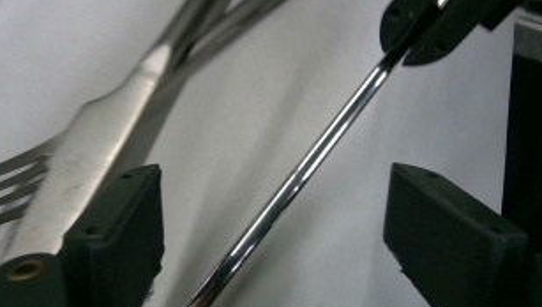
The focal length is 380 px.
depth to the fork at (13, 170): 12.9 cm
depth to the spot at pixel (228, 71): 15.9 cm
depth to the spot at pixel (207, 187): 13.9 cm
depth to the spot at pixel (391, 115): 16.3 cm
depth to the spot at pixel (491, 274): 6.4 cm
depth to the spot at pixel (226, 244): 13.2 cm
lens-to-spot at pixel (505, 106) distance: 17.5 cm
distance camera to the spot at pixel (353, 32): 17.8 cm
